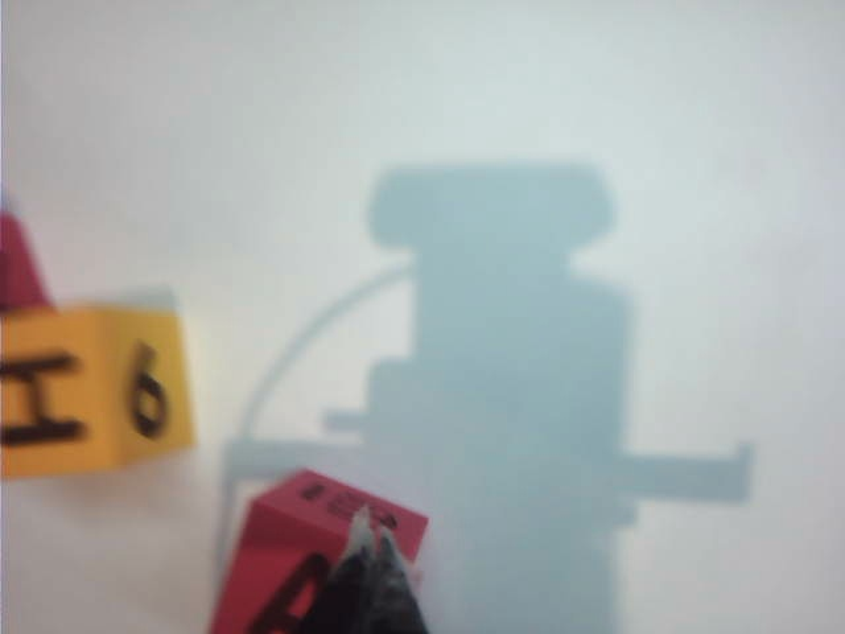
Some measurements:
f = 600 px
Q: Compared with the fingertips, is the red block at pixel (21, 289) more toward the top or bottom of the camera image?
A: The red block at pixel (21, 289) is nearer the top of the camera image than the fingertips.
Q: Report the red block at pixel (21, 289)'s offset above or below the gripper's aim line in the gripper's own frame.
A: Go 30 mm down.
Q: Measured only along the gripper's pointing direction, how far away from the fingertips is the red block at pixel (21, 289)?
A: 136 mm ahead.
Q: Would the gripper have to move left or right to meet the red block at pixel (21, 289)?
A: Left, that's it.
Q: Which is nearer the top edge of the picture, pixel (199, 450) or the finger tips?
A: Pixel (199, 450) is closer to the top edge than the finger tips.
